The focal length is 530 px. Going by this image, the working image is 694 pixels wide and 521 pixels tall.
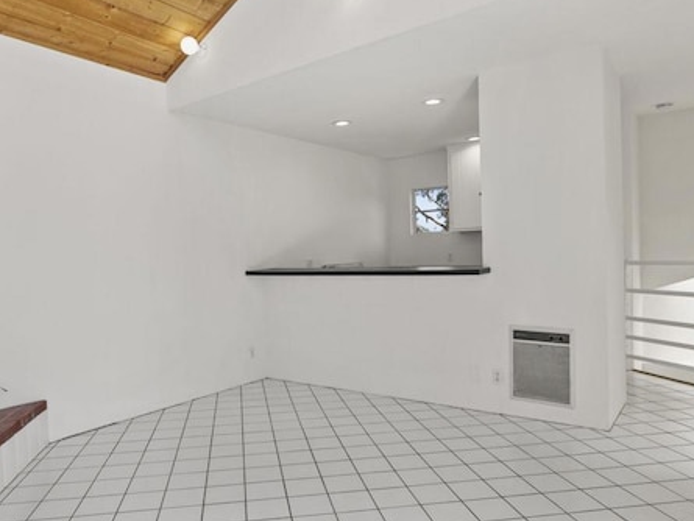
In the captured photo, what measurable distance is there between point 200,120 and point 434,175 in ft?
10.3

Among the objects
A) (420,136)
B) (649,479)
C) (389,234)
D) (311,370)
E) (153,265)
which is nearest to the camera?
(649,479)

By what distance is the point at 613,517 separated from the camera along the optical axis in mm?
2324

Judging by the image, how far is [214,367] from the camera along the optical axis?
4462 millimetres

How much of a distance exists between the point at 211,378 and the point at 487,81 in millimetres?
3164

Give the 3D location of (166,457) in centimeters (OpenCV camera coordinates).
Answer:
(-104, 112, 302)

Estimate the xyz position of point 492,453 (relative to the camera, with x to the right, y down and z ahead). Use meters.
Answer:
(0.79, 1.05, 3.03)

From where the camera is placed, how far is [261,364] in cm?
493

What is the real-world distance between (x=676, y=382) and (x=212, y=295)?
155 inches

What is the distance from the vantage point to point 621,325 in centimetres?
392

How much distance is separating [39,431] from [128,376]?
73 cm

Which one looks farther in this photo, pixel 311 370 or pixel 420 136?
pixel 420 136

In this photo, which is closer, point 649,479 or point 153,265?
point 649,479

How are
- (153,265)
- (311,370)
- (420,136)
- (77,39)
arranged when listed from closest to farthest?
1. (77,39)
2. (153,265)
3. (311,370)
4. (420,136)

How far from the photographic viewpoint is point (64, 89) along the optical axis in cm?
336

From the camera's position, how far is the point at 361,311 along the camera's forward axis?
4404 mm

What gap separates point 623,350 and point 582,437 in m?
1.00

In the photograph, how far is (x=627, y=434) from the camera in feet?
10.9

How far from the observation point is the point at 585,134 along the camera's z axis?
3363 millimetres

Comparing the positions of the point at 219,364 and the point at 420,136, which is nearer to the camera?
the point at 219,364

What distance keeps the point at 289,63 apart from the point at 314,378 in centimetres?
266

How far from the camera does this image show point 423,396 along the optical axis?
409cm

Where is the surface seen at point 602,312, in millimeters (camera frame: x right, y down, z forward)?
(1550, 311, 3364)
